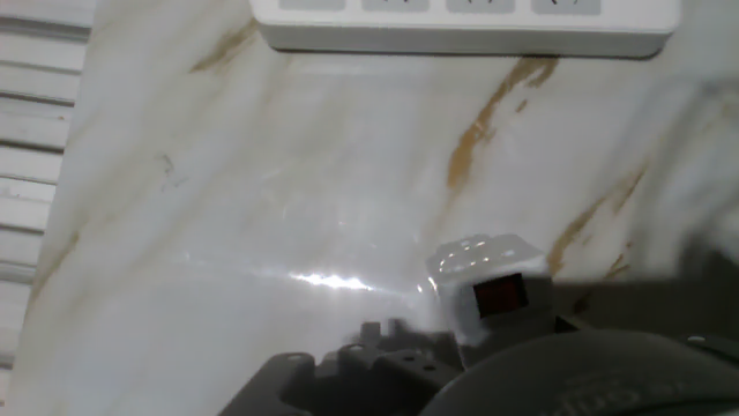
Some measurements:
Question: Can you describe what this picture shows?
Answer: A dark gripper reaches over a glossy marble-patterned surface near a small whitish object with a dark red rectangle on it, with part of a white strip at the top and pale slats on the left.

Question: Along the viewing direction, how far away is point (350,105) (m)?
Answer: about 0.29m

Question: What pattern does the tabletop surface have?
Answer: It has a marble-like pattern with brown and golden veins on a whitish background.

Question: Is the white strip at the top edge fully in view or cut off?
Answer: It is cut off by the top edge of the photo, so only part of it shows.

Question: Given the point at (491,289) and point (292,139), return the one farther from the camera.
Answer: point (292,139)

